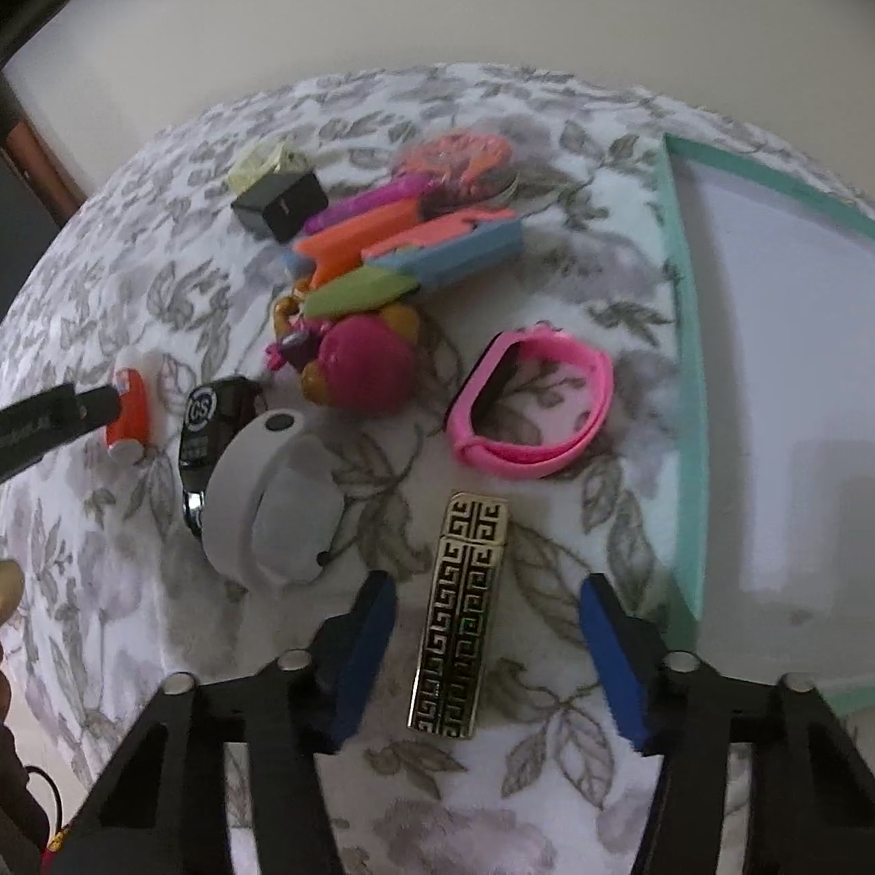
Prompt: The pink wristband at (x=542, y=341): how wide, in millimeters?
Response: In reality, the pink wristband at (x=542, y=341) is 47 millimeters wide.

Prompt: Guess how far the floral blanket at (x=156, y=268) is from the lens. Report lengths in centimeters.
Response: The range from the camera to the floral blanket at (x=156, y=268) is 21.1 centimeters.

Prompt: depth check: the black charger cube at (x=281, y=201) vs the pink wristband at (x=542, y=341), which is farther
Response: Of the black charger cube at (x=281, y=201) and the pink wristband at (x=542, y=341), the camera is farther from the black charger cube.

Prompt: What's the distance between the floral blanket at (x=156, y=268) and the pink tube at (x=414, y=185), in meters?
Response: The Euclidean distance from the floral blanket at (x=156, y=268) to the pink tube at (x=414, y=185) measures 0.216 meters.

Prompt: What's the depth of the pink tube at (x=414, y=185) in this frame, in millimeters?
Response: Relative to the camera, the pink tube at (x=414, y=185) sits at a depth of 159 millimeters.

